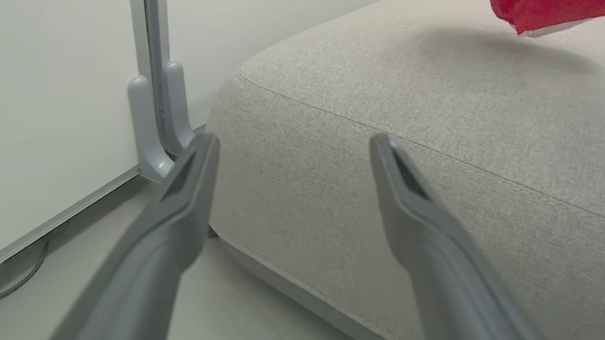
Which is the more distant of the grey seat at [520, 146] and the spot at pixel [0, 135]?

the spot at pixel [0, 135]

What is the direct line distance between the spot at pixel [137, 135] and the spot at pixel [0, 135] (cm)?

21.9 centimeters

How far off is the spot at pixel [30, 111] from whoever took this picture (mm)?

498 millimeters

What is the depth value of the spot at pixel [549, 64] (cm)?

44.3 centimeters

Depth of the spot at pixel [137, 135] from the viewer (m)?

0.677 meters

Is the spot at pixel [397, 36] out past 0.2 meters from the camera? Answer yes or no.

yes

